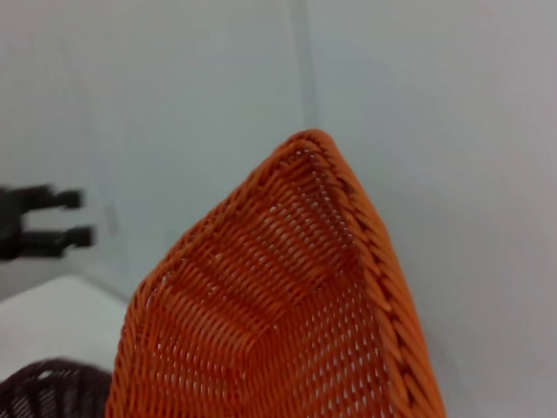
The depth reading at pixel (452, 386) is 0.436 m.
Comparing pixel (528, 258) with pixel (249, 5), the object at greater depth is pixel (249, 5).
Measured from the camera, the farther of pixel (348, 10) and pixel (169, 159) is pixel (169, 159).
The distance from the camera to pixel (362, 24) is 0.380 m.
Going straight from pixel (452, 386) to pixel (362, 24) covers 0.270 m.
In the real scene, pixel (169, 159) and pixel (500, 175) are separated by 0.349 m, point to point.
